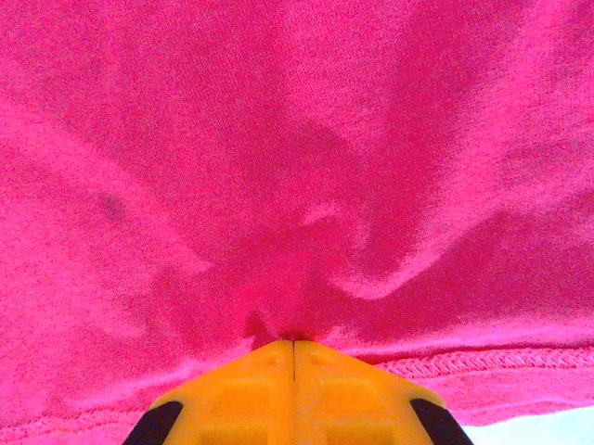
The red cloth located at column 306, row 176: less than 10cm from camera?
yes

